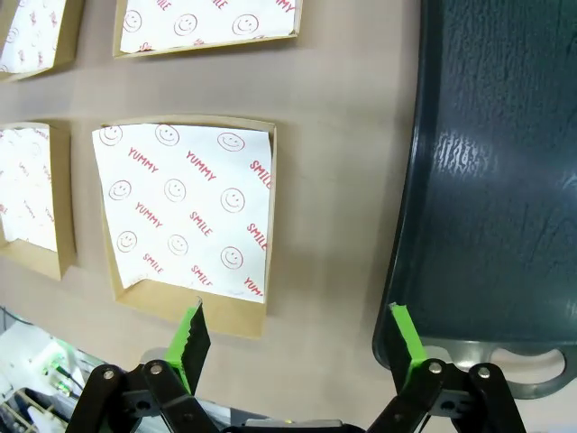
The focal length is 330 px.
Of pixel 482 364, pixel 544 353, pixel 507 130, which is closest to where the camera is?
pixel 482 364

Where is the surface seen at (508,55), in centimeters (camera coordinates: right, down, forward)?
(13.9, -10.7, 15.5)

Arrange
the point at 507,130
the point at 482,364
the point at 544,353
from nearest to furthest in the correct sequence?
the point at 482,364 → the point at 507,130 → the point at 544,353

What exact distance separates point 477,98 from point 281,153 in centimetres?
13.2

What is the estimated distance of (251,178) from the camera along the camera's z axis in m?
0.219

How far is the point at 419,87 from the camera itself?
15.5 centimetres

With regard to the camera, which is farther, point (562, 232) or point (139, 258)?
point (139, 258)

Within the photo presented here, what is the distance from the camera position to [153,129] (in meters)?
0.202

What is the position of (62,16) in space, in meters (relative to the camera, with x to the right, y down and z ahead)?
(-0.186, -0.170, 0.182)

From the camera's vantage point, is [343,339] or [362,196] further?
[343,339]

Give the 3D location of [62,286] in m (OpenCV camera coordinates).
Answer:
(-0.249, 0.069, 0.296)

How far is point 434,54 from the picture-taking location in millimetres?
160

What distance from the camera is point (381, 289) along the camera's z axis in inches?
8.75

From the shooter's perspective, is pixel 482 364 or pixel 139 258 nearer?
pixel 482 364

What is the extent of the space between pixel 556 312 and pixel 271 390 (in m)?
0.256

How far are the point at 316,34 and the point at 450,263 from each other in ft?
0.569

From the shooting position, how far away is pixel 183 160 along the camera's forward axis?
0.220m

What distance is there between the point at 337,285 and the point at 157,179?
153mm

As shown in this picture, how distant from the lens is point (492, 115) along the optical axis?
169mm

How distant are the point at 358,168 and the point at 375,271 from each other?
0.072 m

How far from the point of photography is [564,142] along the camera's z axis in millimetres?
161

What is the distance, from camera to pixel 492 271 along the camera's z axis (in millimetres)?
197

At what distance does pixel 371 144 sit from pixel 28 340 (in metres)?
0.708
